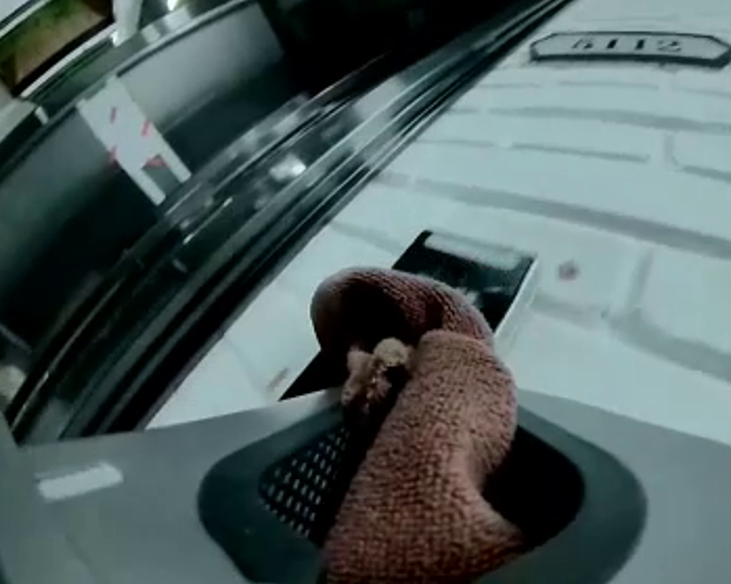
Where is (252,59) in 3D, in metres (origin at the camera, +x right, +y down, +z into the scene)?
(-0.790, -1.423, 1.680)

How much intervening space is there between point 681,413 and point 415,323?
114 mm

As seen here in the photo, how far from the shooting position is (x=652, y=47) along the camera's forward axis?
0.205m

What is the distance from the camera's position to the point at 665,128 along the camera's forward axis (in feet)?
0.507

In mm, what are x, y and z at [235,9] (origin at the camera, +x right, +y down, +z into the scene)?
(-886, -1637, 1444)

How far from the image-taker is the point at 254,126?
75.13 inches

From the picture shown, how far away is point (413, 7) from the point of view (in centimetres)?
160.4

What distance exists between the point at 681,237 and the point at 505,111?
0.217 meters

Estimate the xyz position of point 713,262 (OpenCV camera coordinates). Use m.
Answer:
(0.172, -0.006, 0.101)

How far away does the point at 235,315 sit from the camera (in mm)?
251

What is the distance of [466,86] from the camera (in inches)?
12.75

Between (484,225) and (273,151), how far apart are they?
1.110 meters

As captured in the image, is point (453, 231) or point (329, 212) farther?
point (329, 212)

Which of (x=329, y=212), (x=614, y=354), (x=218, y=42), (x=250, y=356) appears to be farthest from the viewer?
(x=218, y=42)

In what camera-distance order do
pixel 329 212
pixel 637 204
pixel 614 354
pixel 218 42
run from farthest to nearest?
pixel 218 42 → pixel 329 212 → pixel 637 204 → pixel 614 354

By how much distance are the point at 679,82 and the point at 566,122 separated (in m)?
0.145

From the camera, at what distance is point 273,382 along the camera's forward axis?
0.651 feet

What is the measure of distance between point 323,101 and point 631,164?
1252 millimetres

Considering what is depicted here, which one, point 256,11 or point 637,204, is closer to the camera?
point 637,204

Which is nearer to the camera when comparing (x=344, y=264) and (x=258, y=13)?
(x=344, y=264)

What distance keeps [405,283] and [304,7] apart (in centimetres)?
321.2

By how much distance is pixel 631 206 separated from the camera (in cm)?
14.2

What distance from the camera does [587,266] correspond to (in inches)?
5.51
